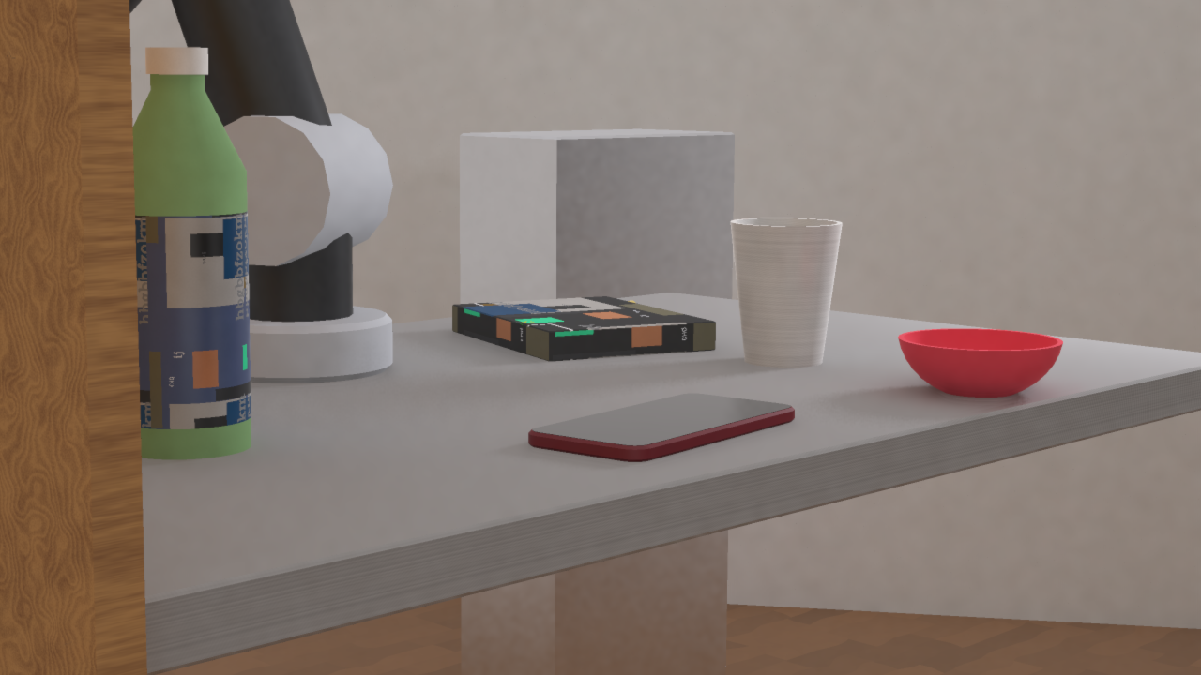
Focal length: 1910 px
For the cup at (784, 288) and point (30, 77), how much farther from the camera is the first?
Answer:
22.4 in
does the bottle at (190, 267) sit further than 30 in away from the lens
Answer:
yes
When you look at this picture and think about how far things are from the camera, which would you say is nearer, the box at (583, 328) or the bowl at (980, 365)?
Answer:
the bowl
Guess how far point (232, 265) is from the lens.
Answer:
36.8 in
